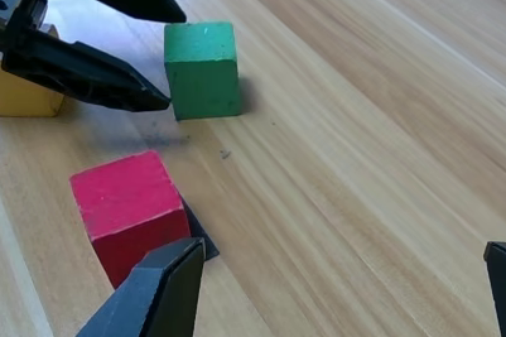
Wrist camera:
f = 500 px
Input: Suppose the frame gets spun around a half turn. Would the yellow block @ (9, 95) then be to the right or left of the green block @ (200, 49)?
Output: right
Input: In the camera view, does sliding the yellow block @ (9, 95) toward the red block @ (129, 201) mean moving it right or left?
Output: right
